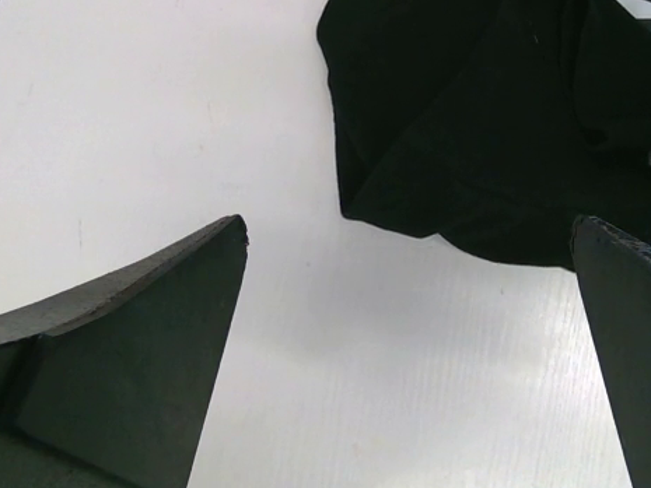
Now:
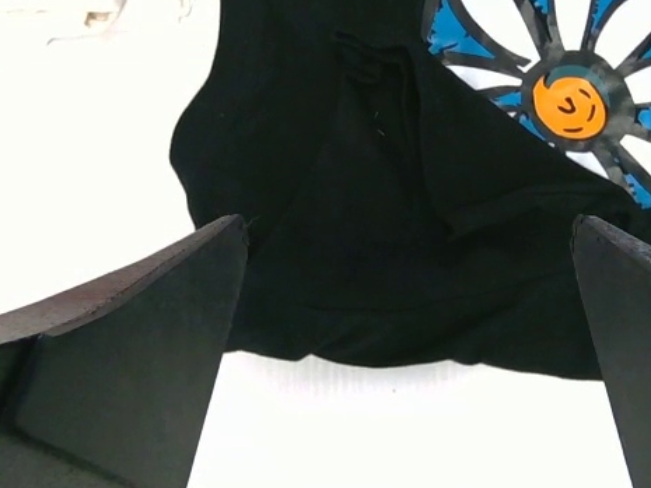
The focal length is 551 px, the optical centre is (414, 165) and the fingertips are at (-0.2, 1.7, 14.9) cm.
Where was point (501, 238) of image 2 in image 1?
[639, 162]
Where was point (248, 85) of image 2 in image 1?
out of view
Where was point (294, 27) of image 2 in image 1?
out of view
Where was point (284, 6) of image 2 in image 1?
out of view
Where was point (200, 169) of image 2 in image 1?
[347, 45]
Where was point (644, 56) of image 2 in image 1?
out of view
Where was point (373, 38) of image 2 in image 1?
out of view
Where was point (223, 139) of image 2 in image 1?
[376, 17]
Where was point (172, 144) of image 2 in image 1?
[323, 15]
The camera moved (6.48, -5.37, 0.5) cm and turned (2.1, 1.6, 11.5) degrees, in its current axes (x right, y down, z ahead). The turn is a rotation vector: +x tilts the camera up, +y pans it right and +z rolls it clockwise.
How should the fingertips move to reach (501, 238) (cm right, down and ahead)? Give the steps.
In image 1: (639, 162)
Lens distortion: small
Without the rotation = (639, 162) rotated by (-2.1, -1.6, -11.5) degrees = (618, 139)
Parallax in x = 618 − 501 = 117 px
Pixels from centre = 618 − 414 = 204 px
Depth = (focal length × move right − pixels from centre × move ahead) / parallax = (551 × 6.48 − 204 × 0.5) / 117 = (3570.48 − 102) / 117 = 3468.48 / 117 = 29.6 cm
Right of the camera = (x − centre x) × depth / focal length = (501 − 414) × 29.6 / 551 = 4.7 cm
Down from the camera = (y − centre y) × depth / focal length = (238 − 165) × 29.6 / 551 = 3.9 cm
Offset = (right, down, depth) − fingertips = (4.7, 3.9, 29.6) − (-0.2, 1.7, 14.9) = (4.9, 2.2, 14.7) cm
Between the fingers? no
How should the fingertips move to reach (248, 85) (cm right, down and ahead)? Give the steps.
In image 1: out of view, so can't triangulate
Depth by eye ≈ 33.4 cm
Right of the camera = (x − centre x) × depth / focal length = (248 − 414) × 33.4 / 551 = -10.1 cm
Down from the camera = (y − centre y) × depth / focal length = (85 − 165) × 33.4 / 551 = -4.8 cm
Offset = (right, down, depth) − fingertips = (-10.1, -4.8, 33.4) − (-0.2, 1.7, 14.9) = (-9.9, -6.5, 18.5) cm
Between the fingers? no
